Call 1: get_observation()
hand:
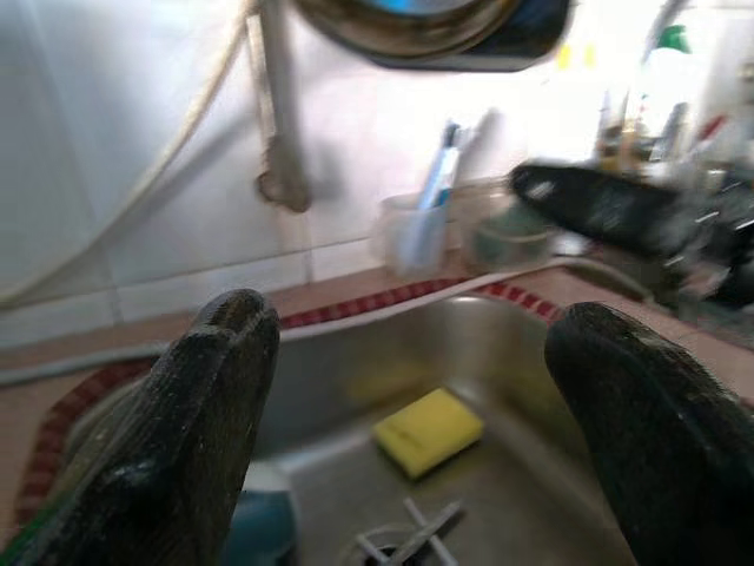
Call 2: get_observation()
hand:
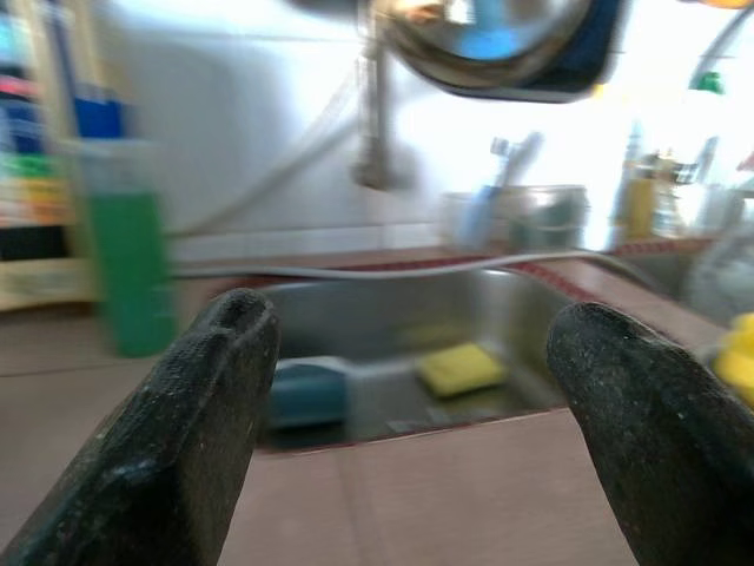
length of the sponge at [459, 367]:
0.12 metres
